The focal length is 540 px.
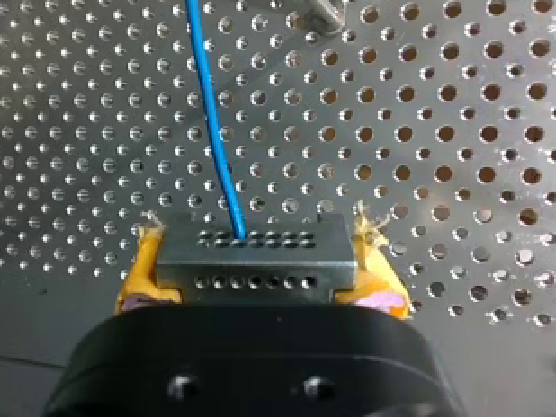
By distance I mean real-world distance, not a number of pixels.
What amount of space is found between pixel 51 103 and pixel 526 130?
0.919ft

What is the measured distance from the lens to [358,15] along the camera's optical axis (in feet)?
0.92

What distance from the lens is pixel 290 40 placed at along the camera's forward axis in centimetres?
29.4

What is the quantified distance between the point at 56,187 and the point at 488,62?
10.53 inches

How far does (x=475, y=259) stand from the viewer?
279 mm

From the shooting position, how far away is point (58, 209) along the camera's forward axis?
1.158ft

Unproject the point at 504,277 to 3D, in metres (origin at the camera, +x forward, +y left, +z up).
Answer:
(0.276, -0.113, -0.035)

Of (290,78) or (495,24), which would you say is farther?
(290,78)

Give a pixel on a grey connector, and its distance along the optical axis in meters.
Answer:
[252,265], 0.116 meters

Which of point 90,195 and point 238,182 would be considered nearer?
point 238,182

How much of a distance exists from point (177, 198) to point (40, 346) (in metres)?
0.15

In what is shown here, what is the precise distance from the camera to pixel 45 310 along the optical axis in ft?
1.20

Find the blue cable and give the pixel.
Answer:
(211, 110)

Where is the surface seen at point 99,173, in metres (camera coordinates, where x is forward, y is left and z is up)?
(0.340, 0.114, 0.022)

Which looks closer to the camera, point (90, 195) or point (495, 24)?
point (495, 24)

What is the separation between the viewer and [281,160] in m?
0.30

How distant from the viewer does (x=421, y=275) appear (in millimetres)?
286

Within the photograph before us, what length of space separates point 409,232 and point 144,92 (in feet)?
0.57

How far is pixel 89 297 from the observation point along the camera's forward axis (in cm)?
35.3
